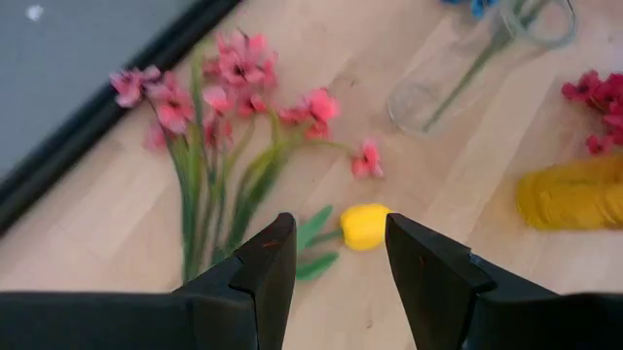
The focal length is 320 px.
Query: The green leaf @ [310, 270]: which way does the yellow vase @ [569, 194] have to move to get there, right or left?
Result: Left.
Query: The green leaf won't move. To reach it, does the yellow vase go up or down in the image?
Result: Down.
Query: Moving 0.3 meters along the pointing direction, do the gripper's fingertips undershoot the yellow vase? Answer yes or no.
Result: No.
